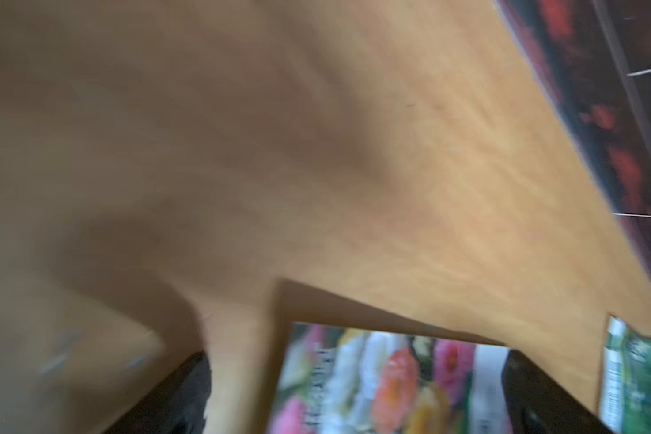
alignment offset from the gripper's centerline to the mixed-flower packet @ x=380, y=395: right: 1.4 cm; down: 5.8 cm
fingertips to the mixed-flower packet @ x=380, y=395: 6.5 cm
